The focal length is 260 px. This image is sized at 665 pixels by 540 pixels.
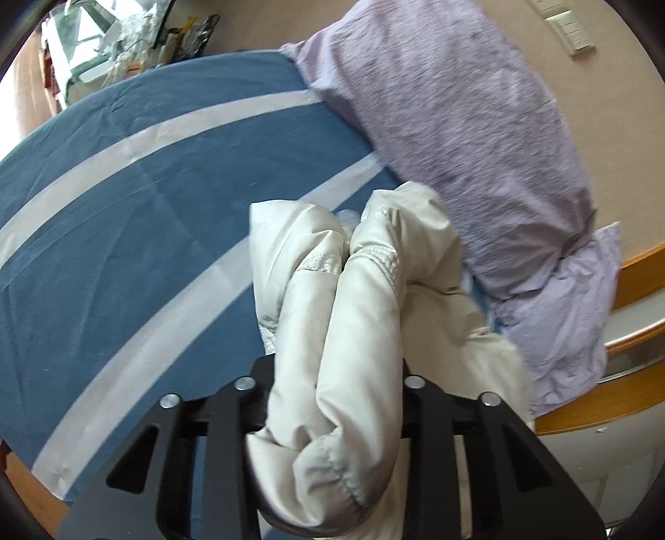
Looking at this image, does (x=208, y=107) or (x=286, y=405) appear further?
(x=208, y=107)

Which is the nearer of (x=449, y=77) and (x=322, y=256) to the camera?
(x=322, y=256)

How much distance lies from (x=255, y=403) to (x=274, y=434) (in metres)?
0.016

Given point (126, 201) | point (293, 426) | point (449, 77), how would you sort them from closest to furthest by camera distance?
1. point (293, 426)
2. point (126, 201)
3. point (449, 77)

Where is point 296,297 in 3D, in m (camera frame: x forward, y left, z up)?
(0.100, 0.014, -0.011)

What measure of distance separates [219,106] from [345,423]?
0.934 ft

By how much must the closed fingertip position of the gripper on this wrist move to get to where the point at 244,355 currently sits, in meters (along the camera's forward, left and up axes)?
(0.031, 0.060, -0.023)

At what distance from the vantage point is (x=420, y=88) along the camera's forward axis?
266mm

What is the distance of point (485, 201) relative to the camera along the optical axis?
0.324 m

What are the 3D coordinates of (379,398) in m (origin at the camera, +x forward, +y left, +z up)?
(0.068, -0.014, -0.038)

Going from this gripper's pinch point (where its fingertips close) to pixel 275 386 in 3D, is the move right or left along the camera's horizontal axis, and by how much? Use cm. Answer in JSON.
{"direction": "left", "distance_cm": 1.8}

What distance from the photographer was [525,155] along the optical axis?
0.887 feet

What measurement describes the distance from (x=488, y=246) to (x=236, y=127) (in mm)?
404

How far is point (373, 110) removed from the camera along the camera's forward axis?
0.305 meters

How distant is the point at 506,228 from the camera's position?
337 mm

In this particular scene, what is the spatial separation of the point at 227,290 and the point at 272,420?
122mm

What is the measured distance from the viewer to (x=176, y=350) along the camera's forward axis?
13.5 cm

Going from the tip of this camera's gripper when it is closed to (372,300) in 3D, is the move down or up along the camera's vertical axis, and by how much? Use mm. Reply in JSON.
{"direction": "up", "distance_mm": 24}

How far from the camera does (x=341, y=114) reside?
31.7 centimetres

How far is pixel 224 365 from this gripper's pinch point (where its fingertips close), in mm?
79

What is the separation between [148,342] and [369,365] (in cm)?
13.7

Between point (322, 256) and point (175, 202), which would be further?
point (175, 202)

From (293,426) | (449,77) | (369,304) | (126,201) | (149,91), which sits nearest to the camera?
(293,426)

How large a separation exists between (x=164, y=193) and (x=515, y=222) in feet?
1.474

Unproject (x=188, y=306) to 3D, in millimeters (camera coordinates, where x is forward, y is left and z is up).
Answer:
(149, 94, -24)

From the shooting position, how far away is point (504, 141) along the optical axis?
0.270 metres

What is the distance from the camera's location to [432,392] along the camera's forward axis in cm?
7.3
